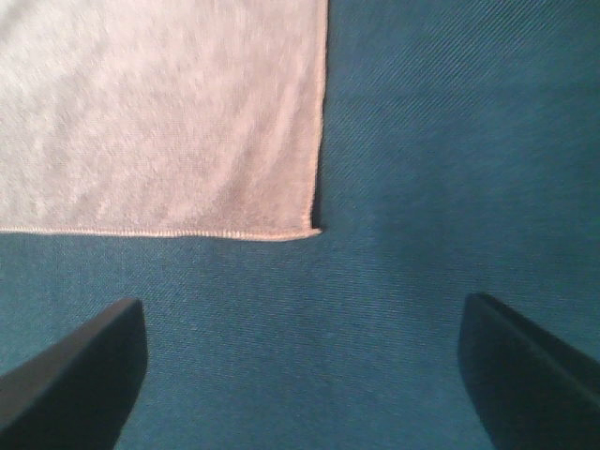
Prompt: What's the horizontal offset of the blue cloth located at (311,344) from the tool tip in this view? Give it in centimeters. Answer in JSON. Count right as positive.
Response: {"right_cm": 0.8}

Prompt: How far should the end effector advance along its axis to be level with the blue cloth? Give it in centimeters. Answer in JSON.
Response: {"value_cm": 10.5}

Prompt: Up-down offset from the TCP line to the blue cloth, per the wrist camera? Give it in centimeters. Answer in JSON. Count down as positive.
Response: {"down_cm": 8.4}

